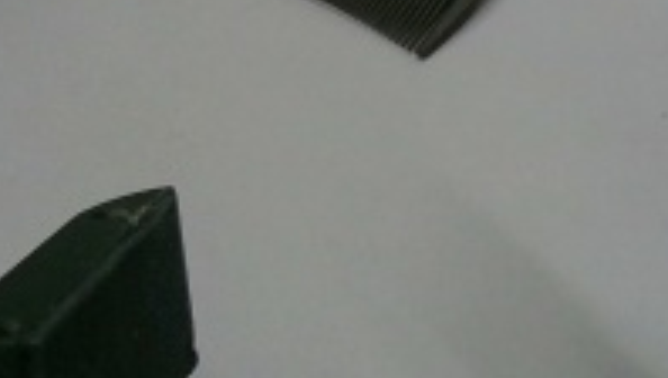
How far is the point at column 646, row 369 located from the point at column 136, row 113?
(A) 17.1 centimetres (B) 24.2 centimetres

A

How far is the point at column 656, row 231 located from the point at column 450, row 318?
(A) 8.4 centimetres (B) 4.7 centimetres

B

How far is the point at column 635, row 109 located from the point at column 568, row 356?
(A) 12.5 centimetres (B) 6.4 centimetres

B

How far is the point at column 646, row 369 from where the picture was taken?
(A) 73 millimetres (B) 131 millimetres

B

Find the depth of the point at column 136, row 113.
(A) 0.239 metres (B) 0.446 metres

A

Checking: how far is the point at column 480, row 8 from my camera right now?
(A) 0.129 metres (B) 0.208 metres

B

